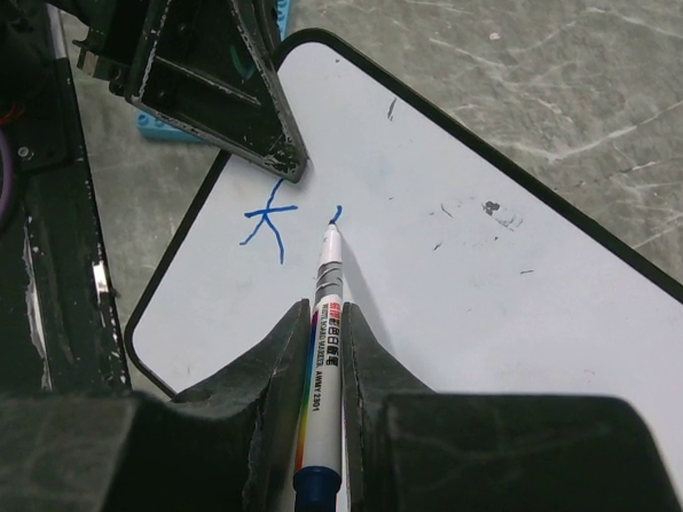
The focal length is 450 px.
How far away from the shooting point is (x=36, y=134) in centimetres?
43.0

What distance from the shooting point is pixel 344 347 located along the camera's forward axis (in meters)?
0.107

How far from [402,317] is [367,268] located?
0.028 metres

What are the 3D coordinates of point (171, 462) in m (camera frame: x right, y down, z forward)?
(-0.016, 0.019, 0.041)

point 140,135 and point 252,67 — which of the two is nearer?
point 252,67

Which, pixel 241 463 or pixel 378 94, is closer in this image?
pixel 241 463

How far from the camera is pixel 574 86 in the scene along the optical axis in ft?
1.516

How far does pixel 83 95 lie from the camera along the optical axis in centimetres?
45.0

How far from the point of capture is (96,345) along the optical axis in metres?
0.397

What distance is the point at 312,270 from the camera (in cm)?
21.4

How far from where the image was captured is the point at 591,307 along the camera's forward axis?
0.182m

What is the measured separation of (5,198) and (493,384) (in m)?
0.441

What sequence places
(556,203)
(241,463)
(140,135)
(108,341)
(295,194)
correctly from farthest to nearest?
(140,135) → (108,341) → (295,194) → (556,203) → (241,463)

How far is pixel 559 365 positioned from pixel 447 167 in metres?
0.096

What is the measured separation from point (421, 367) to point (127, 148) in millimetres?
373

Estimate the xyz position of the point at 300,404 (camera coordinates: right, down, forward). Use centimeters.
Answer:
(-1.0, 3.6, 10.8)

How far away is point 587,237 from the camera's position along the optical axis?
18.1 centimetres

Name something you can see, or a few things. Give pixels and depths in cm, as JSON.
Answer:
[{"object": "white marker", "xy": [327, 317], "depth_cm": 13.9}, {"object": "short new blue stroke", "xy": [336, 213], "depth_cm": 20.6}]
